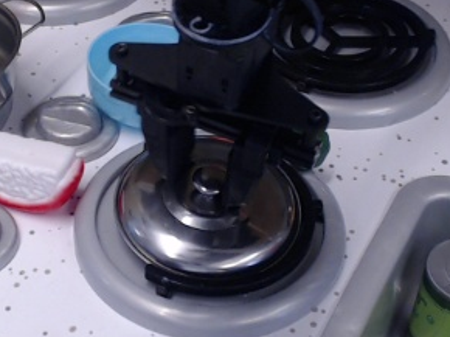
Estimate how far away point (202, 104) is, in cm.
40.7
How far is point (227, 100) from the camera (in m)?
0.402
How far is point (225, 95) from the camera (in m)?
0.400
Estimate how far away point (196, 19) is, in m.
0.373
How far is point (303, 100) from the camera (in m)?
0.409
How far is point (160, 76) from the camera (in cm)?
41.6
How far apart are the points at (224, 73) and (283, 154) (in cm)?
5.4
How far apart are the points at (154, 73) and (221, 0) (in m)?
0.067
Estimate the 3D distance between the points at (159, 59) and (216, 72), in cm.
4.0
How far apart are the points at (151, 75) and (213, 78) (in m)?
0.034
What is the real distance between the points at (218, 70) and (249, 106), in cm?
2.5
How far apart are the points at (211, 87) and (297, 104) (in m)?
0.038
